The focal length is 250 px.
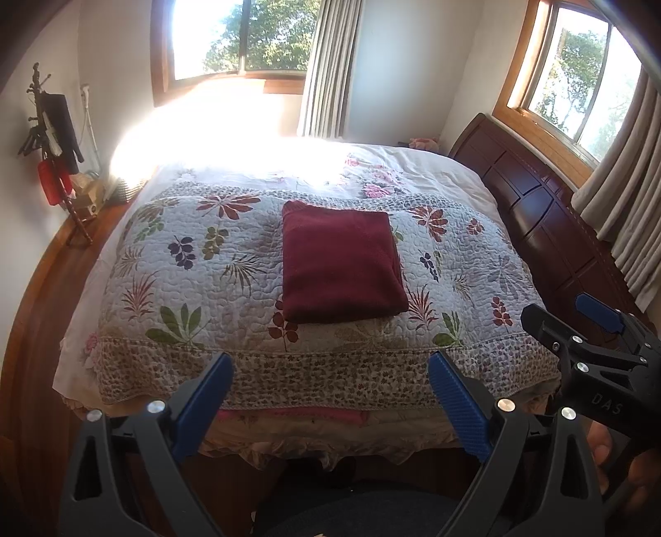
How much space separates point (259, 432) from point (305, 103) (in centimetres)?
206.3

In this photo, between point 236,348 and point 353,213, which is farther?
point 353,213

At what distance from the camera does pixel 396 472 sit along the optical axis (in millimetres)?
843

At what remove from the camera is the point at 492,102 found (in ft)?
3.977

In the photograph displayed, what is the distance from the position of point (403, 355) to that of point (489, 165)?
1.465 metres

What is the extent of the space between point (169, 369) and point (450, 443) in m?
0.926

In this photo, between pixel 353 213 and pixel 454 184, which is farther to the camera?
pixel 454 184

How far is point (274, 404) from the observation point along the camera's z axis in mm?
504

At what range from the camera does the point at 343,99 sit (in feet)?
5.269

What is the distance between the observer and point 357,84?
1577 millimetres

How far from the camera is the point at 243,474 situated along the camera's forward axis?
2.428ft

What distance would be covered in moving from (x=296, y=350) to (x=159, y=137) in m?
2.443

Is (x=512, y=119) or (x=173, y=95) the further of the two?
(x=173, y=95)

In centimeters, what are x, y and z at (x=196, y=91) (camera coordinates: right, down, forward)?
(-113.5, -160.3, 146.4)

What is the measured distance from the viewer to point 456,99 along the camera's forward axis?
5.335ft

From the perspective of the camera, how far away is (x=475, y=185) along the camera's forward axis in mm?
1162

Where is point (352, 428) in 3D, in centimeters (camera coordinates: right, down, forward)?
(5.5, 37.5, 56.9)

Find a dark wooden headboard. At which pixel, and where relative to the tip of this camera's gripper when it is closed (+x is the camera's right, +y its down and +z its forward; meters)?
(537, 215), offset (1.052, -0.370, 0.804)
